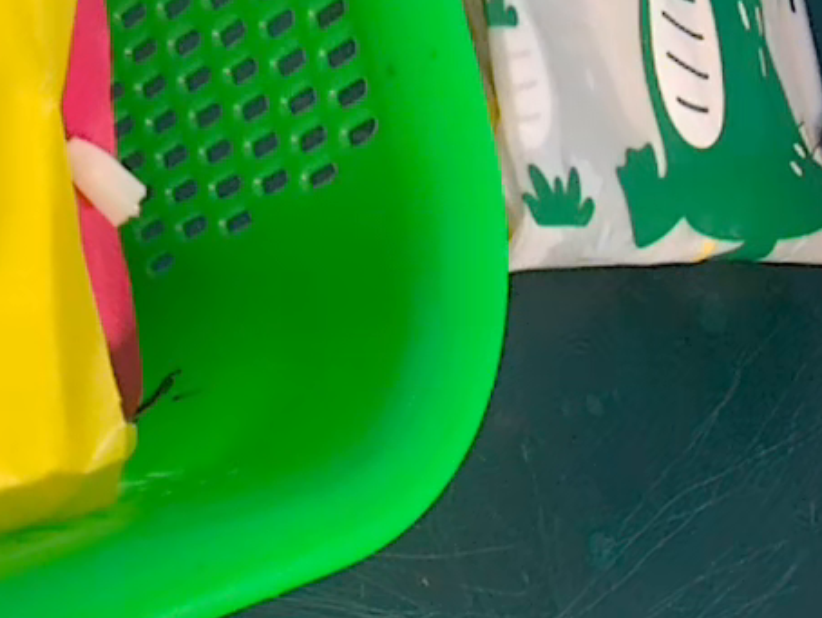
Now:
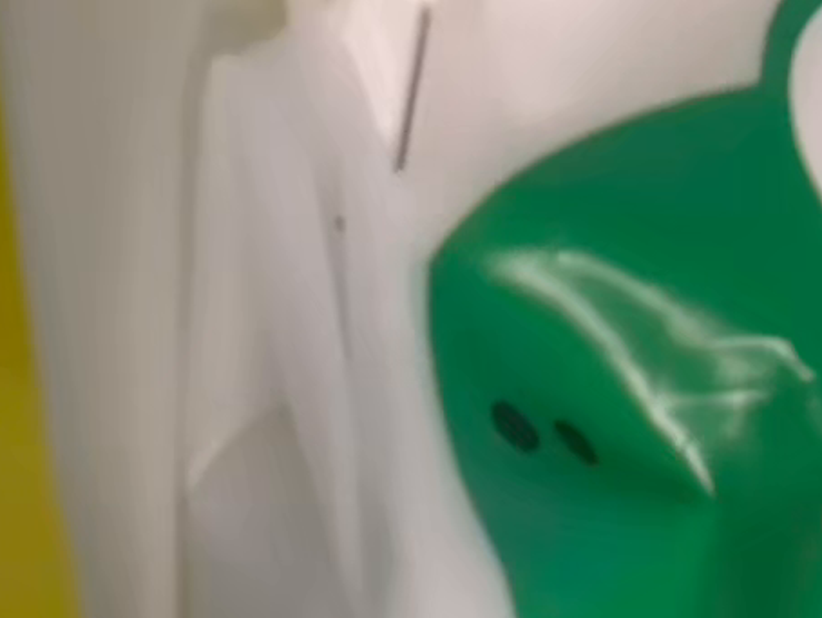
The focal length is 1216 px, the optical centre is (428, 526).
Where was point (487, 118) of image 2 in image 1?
moved
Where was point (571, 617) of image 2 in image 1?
moved
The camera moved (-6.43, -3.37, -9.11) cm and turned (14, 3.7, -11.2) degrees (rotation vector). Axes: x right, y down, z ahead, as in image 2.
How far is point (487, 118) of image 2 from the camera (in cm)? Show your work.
In image 1: it moved, so can't triangulate
Estimated depth: about 9.5 cm
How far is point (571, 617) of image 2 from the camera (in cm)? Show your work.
In image 1: it moved, so can't triangulate
Estimated depth: about 9.8 cm
